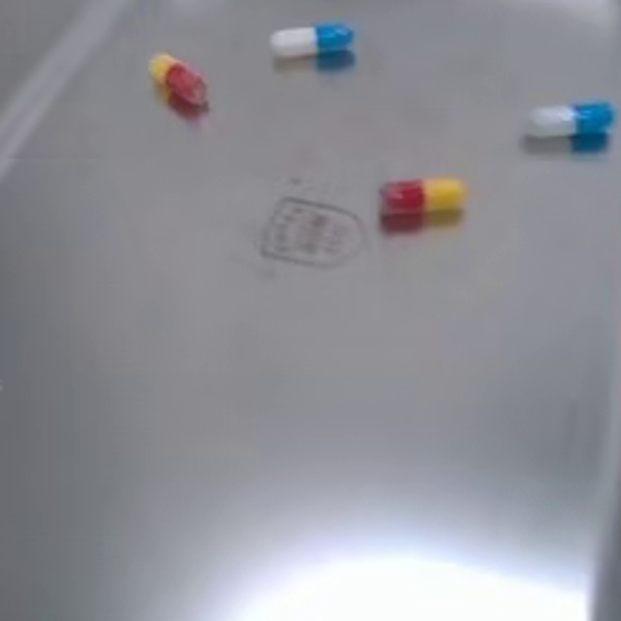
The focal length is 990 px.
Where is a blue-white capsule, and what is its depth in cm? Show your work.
Location: (577, 121)
Opposite edges: (529, 119), (614, 119)
Span in the image = 614 - 529 = 85 px
Real span ≈ 2.1 cm
Distance = focal length × real span / span in the image = 990 × 2.1 / 85 = 24.5 cm
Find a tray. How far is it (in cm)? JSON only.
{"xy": [353, 587], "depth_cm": 17.4}
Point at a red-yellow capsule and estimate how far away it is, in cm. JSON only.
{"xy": [174, 79], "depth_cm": 26.9}
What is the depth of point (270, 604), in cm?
17.3
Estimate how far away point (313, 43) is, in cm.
27.9
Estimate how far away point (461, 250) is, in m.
0.227
